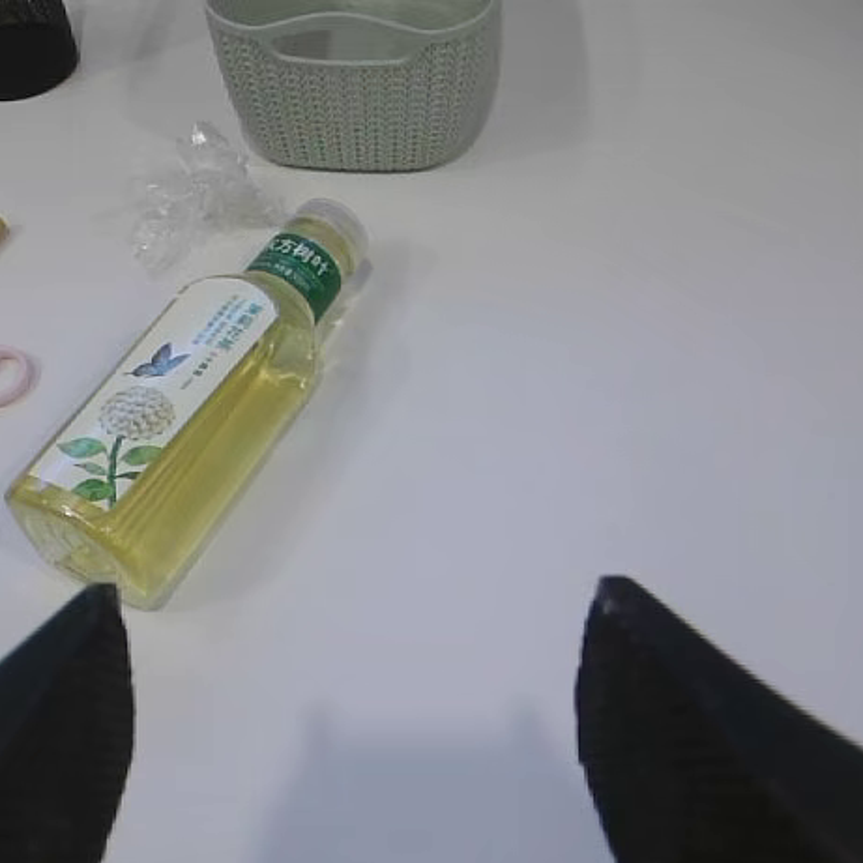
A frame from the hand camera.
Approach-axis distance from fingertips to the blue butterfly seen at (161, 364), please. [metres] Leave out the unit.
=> 0.237
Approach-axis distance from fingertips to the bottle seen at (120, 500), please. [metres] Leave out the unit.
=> 0.184
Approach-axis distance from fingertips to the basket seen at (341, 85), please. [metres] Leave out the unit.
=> 0.390
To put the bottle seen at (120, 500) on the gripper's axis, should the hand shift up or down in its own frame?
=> down
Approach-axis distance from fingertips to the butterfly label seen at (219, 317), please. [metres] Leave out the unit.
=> 0.258
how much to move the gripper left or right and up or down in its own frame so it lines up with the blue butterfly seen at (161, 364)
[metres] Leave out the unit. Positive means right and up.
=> -0.069, -0.057
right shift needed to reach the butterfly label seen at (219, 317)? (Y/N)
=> N
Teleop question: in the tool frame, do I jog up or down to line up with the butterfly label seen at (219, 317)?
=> down
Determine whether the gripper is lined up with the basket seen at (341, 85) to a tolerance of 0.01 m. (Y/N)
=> N
